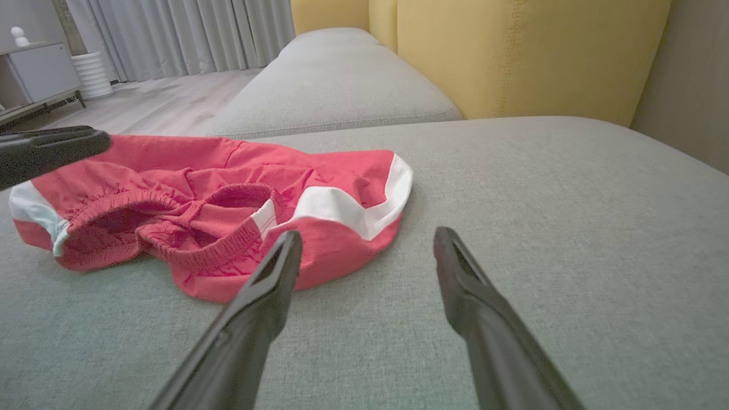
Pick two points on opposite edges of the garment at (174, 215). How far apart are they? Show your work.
Actual size ≈ 29.7 cm
Edges: (10, 202), (396, 233)
Size in the image = sqrt((396 - 10)^2 + (233 - 202)^2) = 387 px
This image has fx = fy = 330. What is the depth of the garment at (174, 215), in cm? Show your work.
Depth = focal length * actual size / size in the image = 330 * 29.7 / 387 = 25.3 cm
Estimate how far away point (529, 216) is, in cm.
26.3
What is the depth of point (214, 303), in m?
0.212
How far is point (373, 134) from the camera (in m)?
0.441
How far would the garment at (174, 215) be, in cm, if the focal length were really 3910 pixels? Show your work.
Depth = focal length * actual size / size in the image = 3910 * 29.7 / 387 = 300.1 cm
